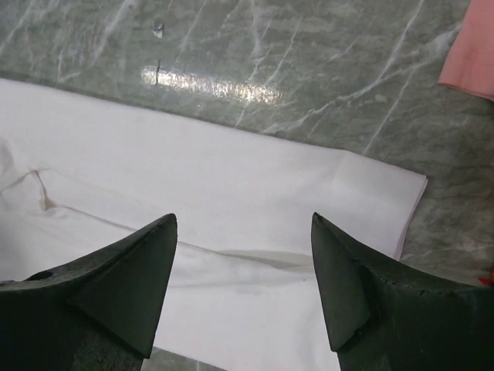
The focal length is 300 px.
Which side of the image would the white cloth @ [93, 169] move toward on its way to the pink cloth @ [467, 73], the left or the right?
right
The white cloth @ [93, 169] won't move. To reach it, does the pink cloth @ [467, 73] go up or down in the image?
down
